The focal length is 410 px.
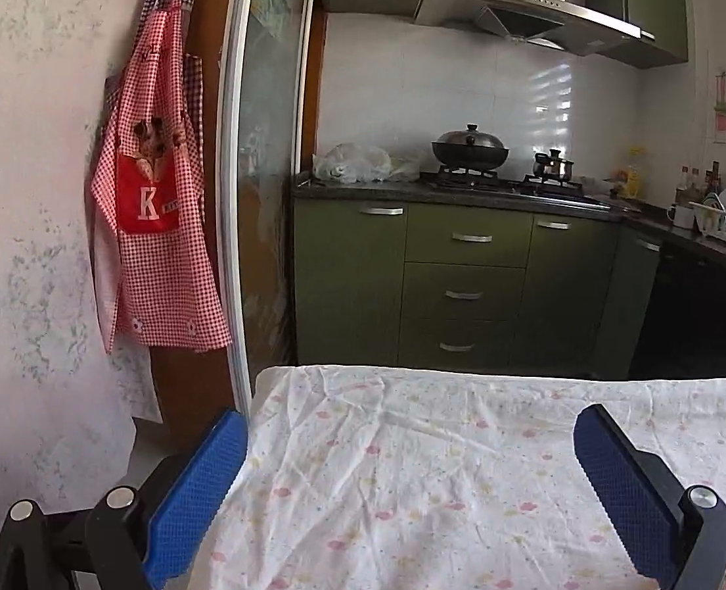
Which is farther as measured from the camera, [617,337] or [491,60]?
[491,60]

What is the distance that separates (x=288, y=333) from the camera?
153.4 cm

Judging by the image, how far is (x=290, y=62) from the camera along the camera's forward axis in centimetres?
122.9

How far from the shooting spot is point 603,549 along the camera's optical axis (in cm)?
18.3

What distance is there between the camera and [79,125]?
24.58 inches

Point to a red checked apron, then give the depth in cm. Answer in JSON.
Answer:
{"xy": [157, 210], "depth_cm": 75.0}

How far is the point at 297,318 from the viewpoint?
1.520 meters

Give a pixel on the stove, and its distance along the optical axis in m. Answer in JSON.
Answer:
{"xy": [475, 181], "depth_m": 1.560}

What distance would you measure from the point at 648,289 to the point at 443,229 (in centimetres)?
78.4

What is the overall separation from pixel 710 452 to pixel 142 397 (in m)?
1.182

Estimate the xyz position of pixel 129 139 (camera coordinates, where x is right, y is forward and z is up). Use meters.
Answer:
(-0.498, 0.704, 0.322)

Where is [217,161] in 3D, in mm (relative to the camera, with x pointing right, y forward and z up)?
(-295, 740, 263)

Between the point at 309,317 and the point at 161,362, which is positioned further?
the point at 309,317

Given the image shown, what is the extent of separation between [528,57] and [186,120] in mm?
1672

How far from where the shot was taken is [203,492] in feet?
0.274

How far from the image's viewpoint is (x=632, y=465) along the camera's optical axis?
71mm

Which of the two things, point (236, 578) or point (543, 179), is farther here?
point (543, 179)

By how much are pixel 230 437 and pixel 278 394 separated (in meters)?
0.221

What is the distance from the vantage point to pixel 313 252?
143.1 centimetres
